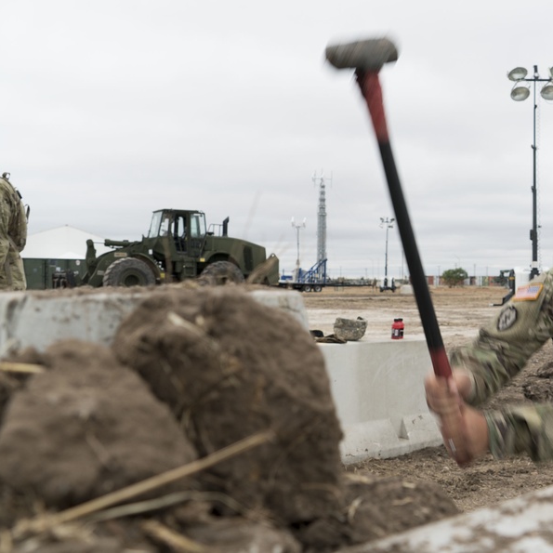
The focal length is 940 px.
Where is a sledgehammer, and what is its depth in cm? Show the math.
Location: (373, 94)
Opposite edges: (359, 41), (442, 375)
Size in the image = sqrt((442 - 359)^2 + (375 - 41)^2) = 344 px
Actual size: about 71.3 cm
Depth = focal length * actual size / size in the image = 940 * 71.3 / 344 = 194.8 cm
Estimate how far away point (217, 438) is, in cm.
157.5
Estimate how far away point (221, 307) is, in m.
1.619
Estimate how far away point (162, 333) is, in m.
1.556
